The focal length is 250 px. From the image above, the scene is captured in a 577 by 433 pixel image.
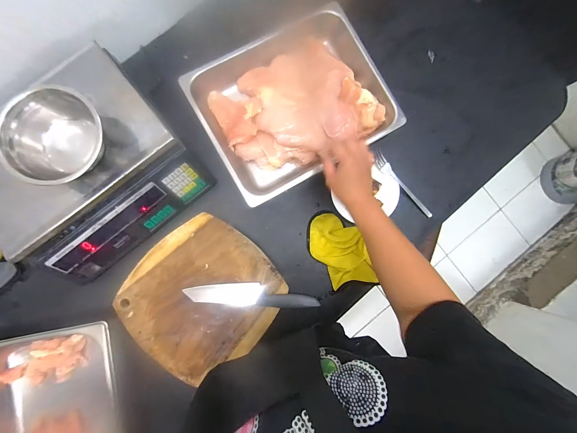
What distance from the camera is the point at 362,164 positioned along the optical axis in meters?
0.41

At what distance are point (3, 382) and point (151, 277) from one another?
34.3cm

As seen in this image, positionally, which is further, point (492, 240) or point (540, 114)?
point (492, 240)

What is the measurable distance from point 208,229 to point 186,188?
0.10 meters

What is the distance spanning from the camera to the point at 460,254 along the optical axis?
52.99 inches

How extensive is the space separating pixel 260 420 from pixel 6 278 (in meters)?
0.61

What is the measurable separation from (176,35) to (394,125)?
1.741 ft

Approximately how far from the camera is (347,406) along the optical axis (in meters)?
0.21

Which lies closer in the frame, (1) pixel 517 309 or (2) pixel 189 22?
(2) pixel 189 22

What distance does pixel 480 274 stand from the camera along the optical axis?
1.29 m

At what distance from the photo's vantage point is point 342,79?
20.36 inches

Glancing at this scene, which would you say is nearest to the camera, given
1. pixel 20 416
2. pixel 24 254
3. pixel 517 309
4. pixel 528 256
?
pixel 24 254

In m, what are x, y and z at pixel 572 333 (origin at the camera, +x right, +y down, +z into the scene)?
(0.911, 0.377, 0.792)

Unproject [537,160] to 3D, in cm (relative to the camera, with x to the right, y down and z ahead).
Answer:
(134.6, -30.3, 133.6)

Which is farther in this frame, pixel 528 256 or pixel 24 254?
pixel 528 256

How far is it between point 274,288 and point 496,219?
136.5 cm

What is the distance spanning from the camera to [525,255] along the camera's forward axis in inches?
49.20

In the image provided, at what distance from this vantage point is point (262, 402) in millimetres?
246

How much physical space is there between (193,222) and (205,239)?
4.5cm

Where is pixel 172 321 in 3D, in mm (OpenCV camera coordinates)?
(-237, 214, 503)

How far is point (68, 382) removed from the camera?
0.51 m

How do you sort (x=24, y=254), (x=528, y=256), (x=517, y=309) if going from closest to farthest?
(x=24, y=254) → (x=517, y=309) → (x=528, y=256)

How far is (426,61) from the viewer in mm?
587
